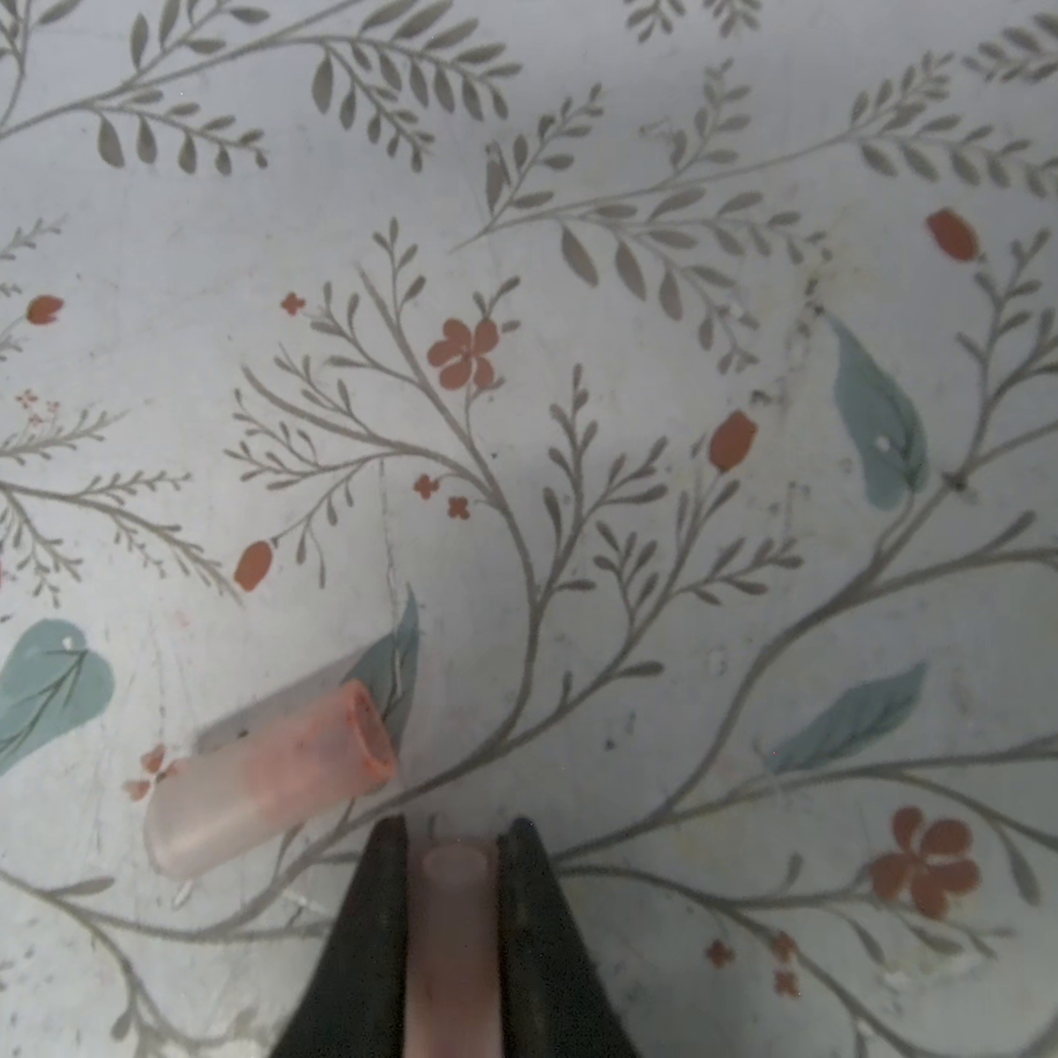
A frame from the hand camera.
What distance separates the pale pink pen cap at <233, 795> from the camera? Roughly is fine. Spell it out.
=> nine centimetres
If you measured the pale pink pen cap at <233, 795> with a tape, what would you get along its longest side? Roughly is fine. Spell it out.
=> four centimetres
